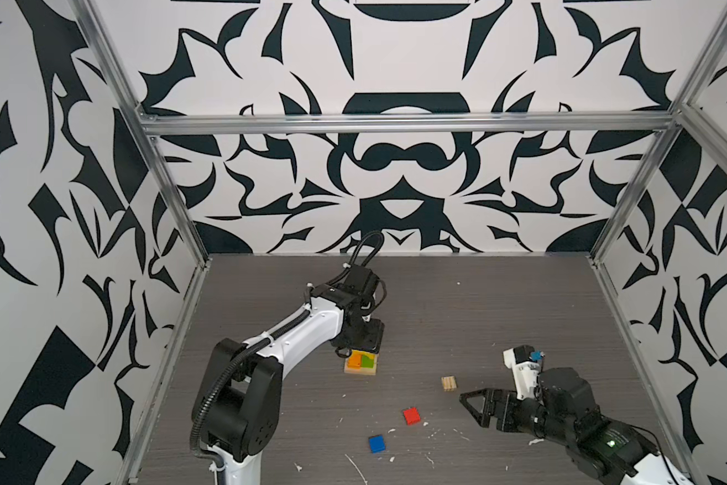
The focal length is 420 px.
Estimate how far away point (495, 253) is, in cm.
128.8
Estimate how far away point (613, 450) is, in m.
0.553
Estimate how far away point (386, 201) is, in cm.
113.1
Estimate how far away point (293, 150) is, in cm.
102.5
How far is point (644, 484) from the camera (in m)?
0.517
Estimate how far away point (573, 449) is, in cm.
58.6
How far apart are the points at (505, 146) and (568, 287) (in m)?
0.440
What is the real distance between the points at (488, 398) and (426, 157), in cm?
63.3
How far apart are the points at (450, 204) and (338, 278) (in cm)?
50.4
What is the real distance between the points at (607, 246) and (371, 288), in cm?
81.4
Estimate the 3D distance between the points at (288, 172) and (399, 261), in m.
0.407
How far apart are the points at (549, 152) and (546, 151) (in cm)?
0.7
